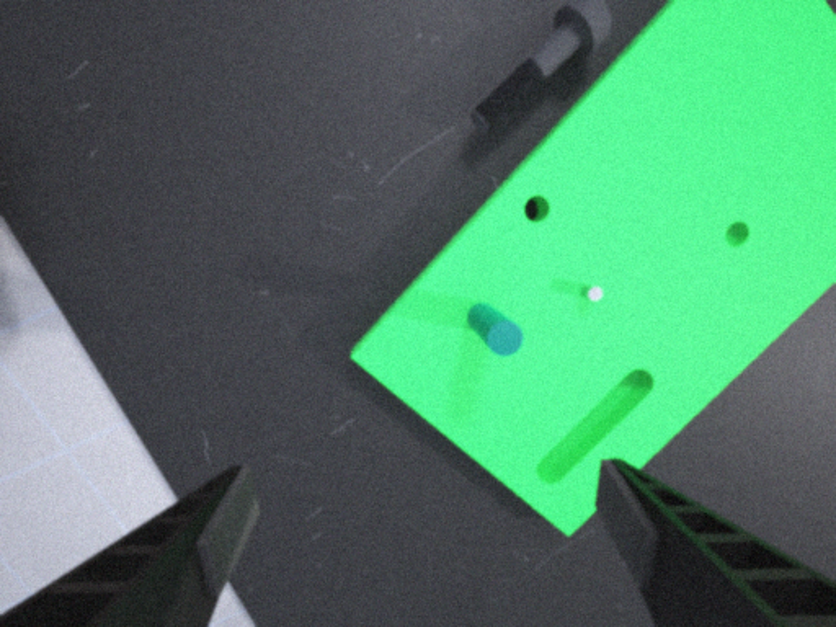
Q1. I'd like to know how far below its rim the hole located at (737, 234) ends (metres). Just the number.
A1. 0.005

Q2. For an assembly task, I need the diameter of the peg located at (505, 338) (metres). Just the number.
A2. 0.012

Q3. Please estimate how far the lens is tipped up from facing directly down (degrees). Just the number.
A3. 12

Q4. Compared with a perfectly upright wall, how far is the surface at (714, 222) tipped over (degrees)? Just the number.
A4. 90

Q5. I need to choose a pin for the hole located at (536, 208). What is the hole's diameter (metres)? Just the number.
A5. 0.010

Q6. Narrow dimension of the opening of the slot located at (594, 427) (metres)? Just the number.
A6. 0.014

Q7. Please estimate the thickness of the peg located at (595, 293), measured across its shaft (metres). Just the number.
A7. 0.005

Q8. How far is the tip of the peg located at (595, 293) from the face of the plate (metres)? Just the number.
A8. 0.007

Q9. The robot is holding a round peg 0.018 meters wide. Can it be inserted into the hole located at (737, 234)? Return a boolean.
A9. False

